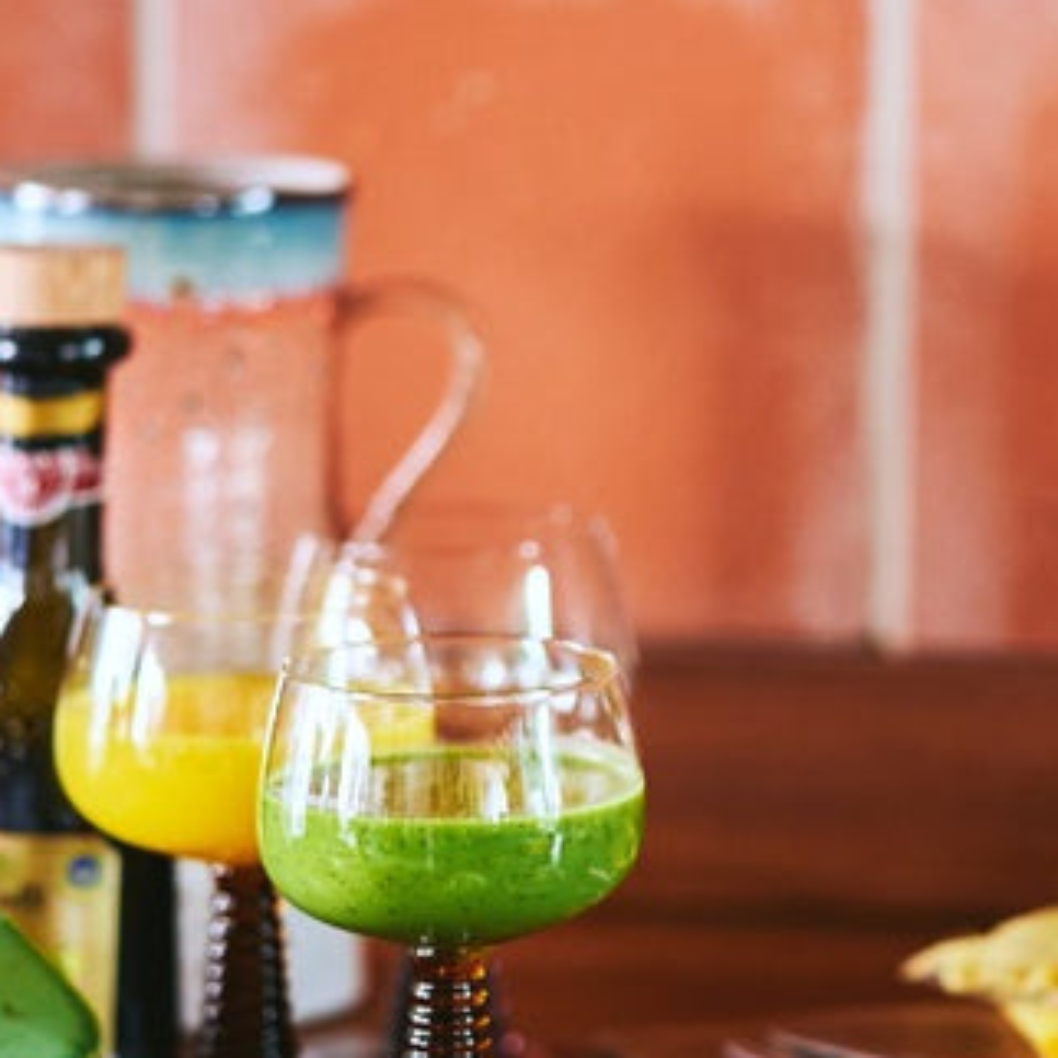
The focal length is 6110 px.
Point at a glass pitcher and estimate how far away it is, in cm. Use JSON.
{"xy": [208, 353], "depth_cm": 163.8}
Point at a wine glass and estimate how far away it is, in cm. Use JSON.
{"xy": [432, 599], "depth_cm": 162.2}
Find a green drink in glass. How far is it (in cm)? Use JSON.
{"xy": [451, 836], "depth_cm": 142.0}
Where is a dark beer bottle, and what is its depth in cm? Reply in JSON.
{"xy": [24, 668], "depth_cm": 155.4}
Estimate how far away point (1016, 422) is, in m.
1.769
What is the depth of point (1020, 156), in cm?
175.4
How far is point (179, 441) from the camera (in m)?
1.644
